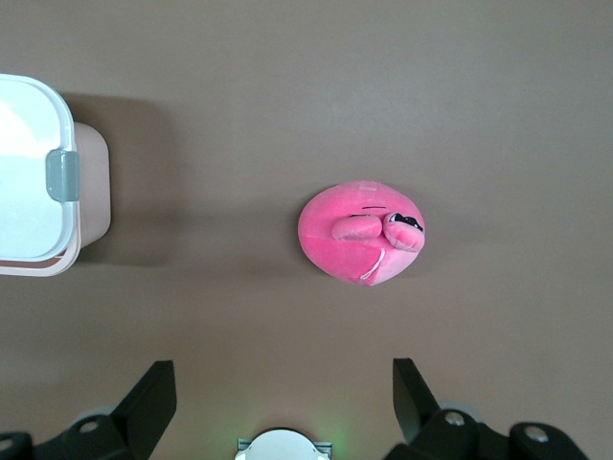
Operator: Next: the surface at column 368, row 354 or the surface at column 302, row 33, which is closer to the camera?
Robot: surface at column 302, row 33
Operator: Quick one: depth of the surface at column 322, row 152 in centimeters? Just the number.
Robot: 61.0
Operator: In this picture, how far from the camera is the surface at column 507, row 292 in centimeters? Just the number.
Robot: 65.5
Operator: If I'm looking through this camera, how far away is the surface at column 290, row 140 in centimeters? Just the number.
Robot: 60.7
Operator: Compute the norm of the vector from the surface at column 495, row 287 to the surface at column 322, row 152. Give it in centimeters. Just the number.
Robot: 38.8
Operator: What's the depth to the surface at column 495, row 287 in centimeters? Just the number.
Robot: 65.4
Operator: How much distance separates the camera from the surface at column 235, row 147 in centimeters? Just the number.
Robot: 61.1
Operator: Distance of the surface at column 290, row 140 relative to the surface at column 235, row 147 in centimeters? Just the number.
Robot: 9.2
